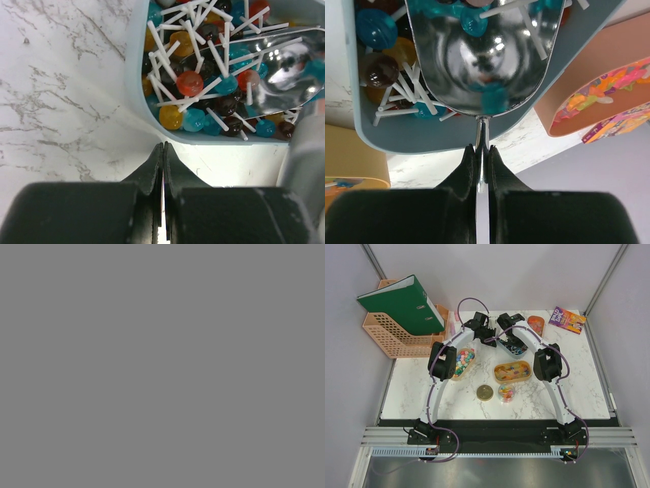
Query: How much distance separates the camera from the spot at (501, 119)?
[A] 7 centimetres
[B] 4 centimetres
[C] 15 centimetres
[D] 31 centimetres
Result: C
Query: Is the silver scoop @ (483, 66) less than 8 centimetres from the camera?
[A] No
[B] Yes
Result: A
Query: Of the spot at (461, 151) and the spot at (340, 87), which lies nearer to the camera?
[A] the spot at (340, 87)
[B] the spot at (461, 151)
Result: A
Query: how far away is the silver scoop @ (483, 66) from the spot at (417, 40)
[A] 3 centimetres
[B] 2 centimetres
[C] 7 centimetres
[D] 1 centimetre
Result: A
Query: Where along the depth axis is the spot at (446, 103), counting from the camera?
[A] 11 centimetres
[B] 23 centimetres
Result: A
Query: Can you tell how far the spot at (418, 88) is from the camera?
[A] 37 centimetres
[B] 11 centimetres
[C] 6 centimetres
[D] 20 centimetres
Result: B
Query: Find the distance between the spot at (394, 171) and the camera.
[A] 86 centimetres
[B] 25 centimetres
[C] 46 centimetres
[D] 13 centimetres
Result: B
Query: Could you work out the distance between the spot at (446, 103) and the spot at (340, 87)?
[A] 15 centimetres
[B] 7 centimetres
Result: B
